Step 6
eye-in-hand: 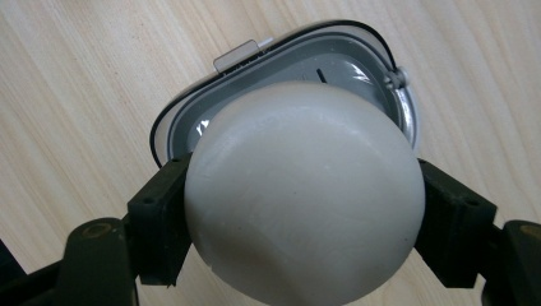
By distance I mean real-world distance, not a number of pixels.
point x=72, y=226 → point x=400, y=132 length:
23.7 centimetres
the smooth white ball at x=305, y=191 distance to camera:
6.9 centimetres
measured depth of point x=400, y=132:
7.5 centimetres
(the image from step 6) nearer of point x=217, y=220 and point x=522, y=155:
Point x=217, y=220
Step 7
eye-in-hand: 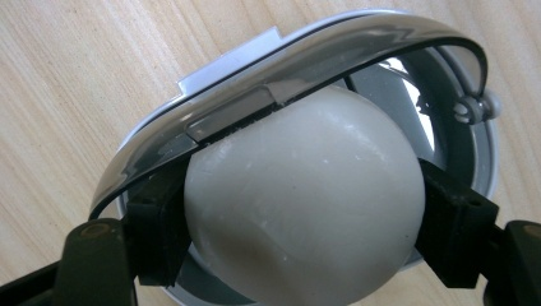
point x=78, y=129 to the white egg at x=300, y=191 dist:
12.8 centimetres
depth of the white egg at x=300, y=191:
6.9 centimetres
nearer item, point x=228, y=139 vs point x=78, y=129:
Point x=228, y=139
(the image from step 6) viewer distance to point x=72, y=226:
20.9 centimetres
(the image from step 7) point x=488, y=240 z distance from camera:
6.7 centimetres
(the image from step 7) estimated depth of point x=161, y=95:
13.3 centimetres
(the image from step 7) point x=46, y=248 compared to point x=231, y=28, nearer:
Point x=231, y=28
